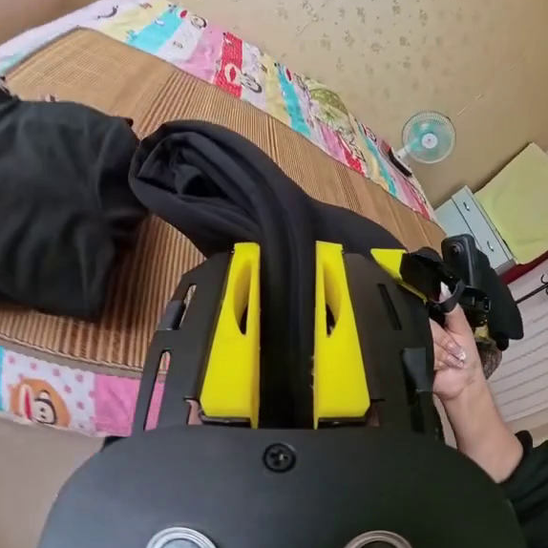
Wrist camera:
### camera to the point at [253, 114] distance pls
Maybe 851 millimetres.

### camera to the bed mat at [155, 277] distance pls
Maybe 414 millimetres.

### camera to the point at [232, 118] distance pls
Maybe 759 millimetres.

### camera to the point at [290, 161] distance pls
Maybe 832 millimetres.

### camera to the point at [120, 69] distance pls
Maybe 554 millimetres.

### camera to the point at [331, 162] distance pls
Maybe 1048 millimetres.

